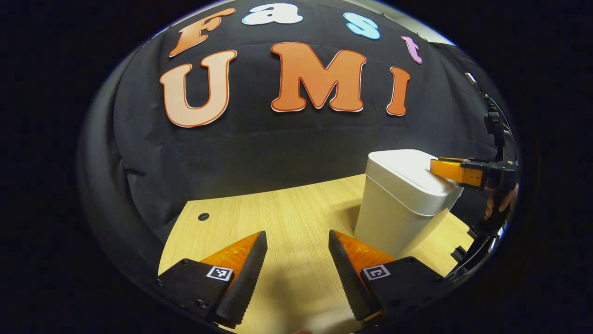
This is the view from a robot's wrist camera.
the surface at (241, 129) further from lens than the surface at (299, 173)
No
Length of the straight line joining the surface at (295, 76) and the worktop @ (287, 208), in centimetres? Leave out the unit.
50.2
Please identify which of the surface at (307, 180) and the worktop @ (287, 208) is nearest the camera.
worktop @ (287, 208)
Of the two, the surface at (287, 118) and the surface at (326, 176), which one is farther back?
surface at (326, 176)
Depth of the surface at (295, 76) from the viewer, in centimetres? Leave out the unit.
37.6
Tell me if the surface at (287, 181) is beyond 100cm from the camera.
No
How much distance lies between the surface at (307, 180) and the surface at (326, 176), point to point, in centimetres? Leave out the unit.
8.3
